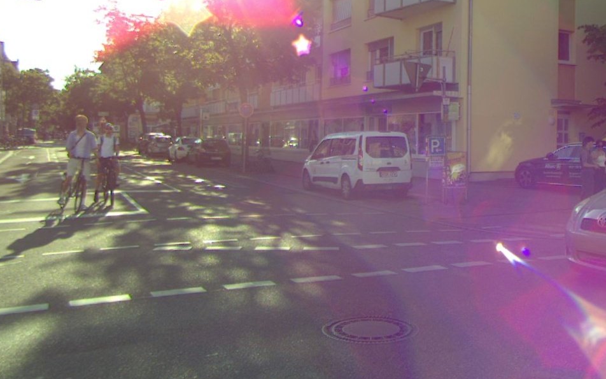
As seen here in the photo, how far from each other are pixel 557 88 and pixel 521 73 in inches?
75.7

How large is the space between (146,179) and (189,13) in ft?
30.1

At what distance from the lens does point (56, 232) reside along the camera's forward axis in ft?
33.5

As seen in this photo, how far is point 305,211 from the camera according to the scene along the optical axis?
1247 cm

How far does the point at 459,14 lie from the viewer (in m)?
21.2

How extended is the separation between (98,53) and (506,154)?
43029mm

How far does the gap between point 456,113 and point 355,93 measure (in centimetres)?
609

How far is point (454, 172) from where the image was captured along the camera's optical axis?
15.6 m

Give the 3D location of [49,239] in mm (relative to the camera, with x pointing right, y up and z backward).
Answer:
(-3377, -621, -9333)

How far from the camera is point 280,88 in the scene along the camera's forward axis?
1529 inches

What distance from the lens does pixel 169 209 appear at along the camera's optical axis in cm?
1259

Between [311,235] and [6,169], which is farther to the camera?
[6,169]

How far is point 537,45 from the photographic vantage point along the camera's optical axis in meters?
22.6

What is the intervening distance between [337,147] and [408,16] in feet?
30.8

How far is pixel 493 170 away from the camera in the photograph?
22.4 meters

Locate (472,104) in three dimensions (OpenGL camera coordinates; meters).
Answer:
(6.04, 2.90, -21.66)

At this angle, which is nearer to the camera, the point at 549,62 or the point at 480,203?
the point at 480,203

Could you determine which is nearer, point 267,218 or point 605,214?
point 605,214

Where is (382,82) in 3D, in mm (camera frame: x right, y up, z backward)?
(3432, 4426, -26622)

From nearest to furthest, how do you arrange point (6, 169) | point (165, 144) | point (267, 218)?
point (267, 218) → point (6, 169) → point (165, 144)

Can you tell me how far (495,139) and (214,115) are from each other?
36.6 metres

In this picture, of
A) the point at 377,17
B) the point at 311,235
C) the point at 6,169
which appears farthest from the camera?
the point at 377,17

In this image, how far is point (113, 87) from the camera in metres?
60.0
